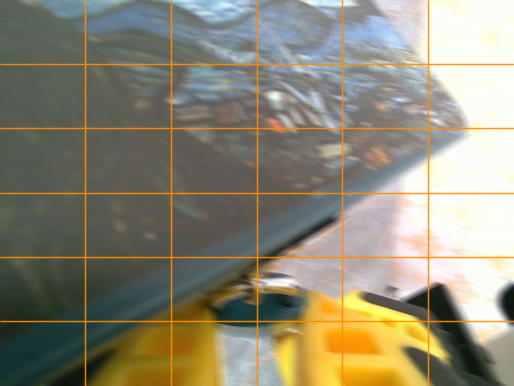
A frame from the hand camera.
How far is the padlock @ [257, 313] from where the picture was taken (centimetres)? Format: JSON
{"answer_cm": 7.9}
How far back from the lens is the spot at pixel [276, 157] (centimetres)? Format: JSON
{"answer_cm": 6.9}
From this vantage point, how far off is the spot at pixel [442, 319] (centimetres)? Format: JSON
{"answer_cm": 15.3}
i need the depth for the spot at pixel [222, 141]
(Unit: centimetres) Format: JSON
{"answer_cm": 6.5}
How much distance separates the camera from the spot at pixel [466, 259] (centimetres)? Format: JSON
{"answer_cm": 54.7}
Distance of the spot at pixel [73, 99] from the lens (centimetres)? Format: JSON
{"answer_cm": 5.5}
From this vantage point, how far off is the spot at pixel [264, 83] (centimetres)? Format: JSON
{"answer_cm": 7.7}
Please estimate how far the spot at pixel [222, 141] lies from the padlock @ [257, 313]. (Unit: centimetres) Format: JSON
{"answer_cm": 4.4}
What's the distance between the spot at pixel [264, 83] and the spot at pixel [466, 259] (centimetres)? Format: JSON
{"answer_cm": 61.6}
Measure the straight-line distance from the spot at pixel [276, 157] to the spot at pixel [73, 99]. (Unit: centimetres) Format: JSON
{"answer_cm": 4.0}
